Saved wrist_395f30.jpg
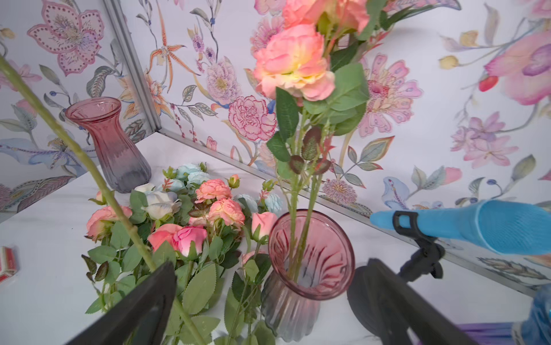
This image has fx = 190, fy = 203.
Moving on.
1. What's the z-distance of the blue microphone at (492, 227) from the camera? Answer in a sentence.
From the lens, the blue microphone at (492, 227) is about 18.2 cm away.
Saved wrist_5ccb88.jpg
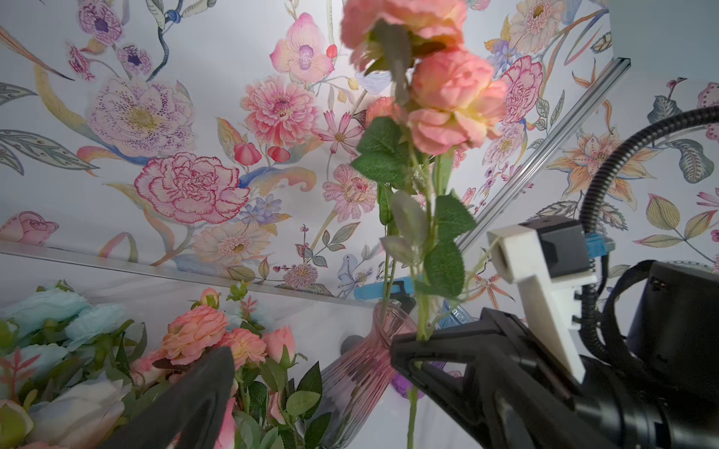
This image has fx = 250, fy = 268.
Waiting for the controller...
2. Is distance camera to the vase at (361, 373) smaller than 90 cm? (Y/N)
Y
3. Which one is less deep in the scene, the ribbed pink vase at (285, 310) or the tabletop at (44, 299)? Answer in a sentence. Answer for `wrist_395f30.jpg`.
Of the ribbed pink vase at (285, 310) and the tabletop at (44, 299), nearest the camera position is the ribbed pink vase.
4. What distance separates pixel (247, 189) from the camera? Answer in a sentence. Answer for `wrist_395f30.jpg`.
From the lens, pixel (247, 189) is about 56.0 cm away.
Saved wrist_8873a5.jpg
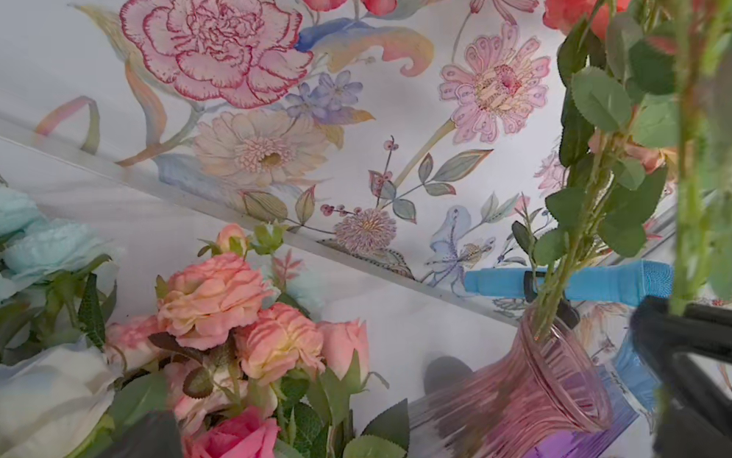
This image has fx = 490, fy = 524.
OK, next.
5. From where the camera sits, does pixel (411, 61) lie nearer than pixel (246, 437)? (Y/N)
N
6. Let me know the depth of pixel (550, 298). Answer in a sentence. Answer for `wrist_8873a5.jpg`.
Pixel (550, 298) sits 37.3 cm from the camera.
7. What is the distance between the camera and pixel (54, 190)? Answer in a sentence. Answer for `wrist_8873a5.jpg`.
The z-distance from the camera to pixel (54, 190) is 44.0 cm.
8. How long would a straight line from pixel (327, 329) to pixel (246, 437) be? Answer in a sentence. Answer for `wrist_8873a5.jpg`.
The segment joining pixel (327, 329) and pixel (246, 437) has a length of 13.3 cm.
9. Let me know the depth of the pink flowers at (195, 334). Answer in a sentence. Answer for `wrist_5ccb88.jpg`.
The pink flowers at (195, 334) are at a depth of 28.0 cm.
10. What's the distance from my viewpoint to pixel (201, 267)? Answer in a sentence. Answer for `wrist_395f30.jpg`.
Pixel (201, 267) has a depth from the camera of 33.2 cm.
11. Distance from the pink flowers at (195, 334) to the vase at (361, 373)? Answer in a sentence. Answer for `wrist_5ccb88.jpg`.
Between the vase at (361, 373) and the pink flowers at (195, 334), the distance is 22.1 cm.
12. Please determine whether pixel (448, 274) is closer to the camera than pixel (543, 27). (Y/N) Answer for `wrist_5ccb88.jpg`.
Y
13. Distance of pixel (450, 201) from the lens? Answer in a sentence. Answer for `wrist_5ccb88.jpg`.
The depth at pixel (450, 201) is 16.0 cm.
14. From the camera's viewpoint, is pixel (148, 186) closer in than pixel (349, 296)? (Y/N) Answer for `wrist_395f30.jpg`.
N
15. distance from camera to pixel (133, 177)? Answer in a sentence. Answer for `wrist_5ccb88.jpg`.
The distance between the camera and pixel (133, 177) comes out to 38.1 cm.
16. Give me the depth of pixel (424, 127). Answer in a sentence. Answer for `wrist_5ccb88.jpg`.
Pixel (424, 127) sits 15.0 cm from the camera.
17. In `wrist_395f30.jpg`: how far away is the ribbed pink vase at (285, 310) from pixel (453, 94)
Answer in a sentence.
Going straight from pixel (453, 94) to the ribbed pink vase at (285, 310) covers 41.1 cm.
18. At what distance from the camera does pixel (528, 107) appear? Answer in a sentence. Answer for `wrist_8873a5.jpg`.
Pixel (528, 107) lies at roughly 58.4 cm from the camera.
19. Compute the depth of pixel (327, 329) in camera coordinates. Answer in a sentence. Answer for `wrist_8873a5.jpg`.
The range from the camera to pixel (327, 329) is 43.9 cm.
